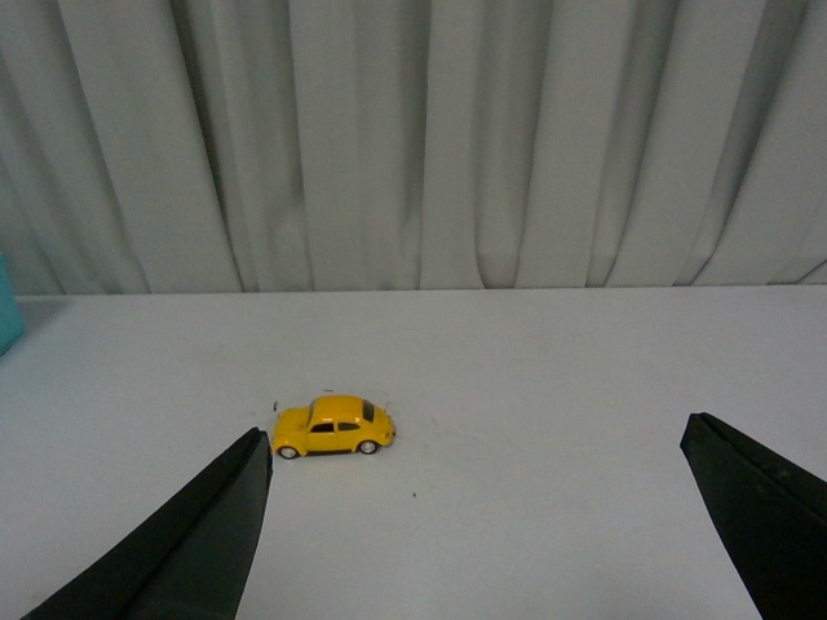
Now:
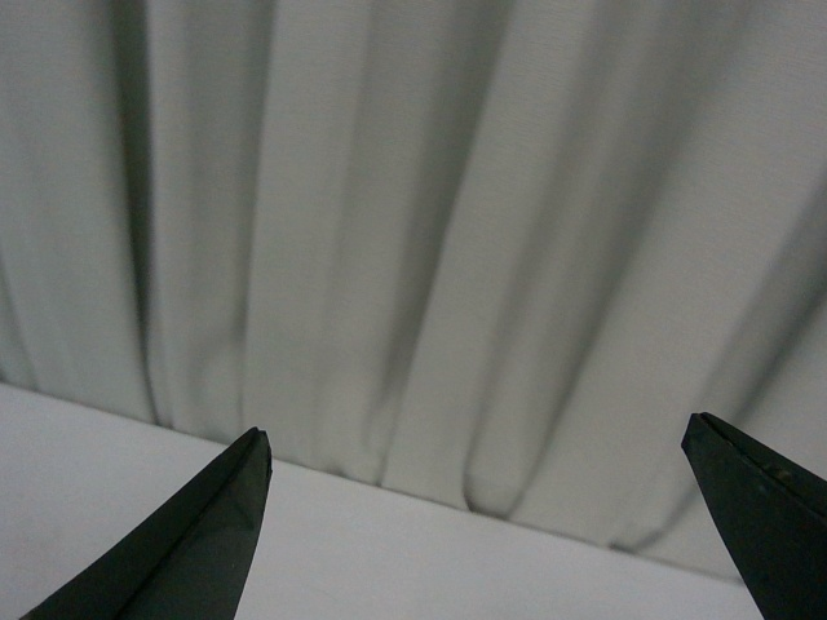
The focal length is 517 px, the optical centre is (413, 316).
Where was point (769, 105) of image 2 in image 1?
out of view
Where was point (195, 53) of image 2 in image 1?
out of view
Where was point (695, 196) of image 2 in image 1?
out of view
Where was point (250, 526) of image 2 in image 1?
on the gripper
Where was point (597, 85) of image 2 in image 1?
out of view
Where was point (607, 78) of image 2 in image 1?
out of view
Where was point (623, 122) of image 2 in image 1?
out of view
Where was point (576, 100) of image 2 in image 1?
out of view
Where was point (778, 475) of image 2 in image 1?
on the gripper
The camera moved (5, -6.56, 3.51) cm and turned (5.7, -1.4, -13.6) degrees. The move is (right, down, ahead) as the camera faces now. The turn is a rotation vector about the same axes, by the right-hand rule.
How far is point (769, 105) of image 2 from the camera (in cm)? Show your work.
Match in image 1: out of view, so can't triangulate
Estimated depth ≈ 28.7 cm
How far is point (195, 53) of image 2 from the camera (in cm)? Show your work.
Match in image 1: out of view, so can't triangulate
Estimated depth ≈ 33.7 cm
